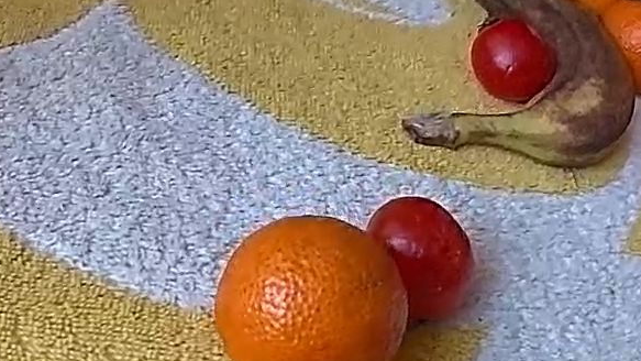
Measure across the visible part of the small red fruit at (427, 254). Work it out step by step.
Real span ≈ 3.0 cm
Endpoints: (401, 197), (454, 311)
Apparent span = √((454 - 401)² + (311 - 197)²) = 126 px
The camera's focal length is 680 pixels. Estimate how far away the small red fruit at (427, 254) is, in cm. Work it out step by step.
Distance from the camera = focal length × real span / apparent span = 680 × 3.0 / 126 = 16.2 cm
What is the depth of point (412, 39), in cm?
23.6
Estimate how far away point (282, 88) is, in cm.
21.1
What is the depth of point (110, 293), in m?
0.160
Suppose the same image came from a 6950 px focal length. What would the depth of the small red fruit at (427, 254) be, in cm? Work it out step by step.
Distance from the camera = focal length × real span / apparent span = 6950 × 3.0 / 126 = 165.5 cm
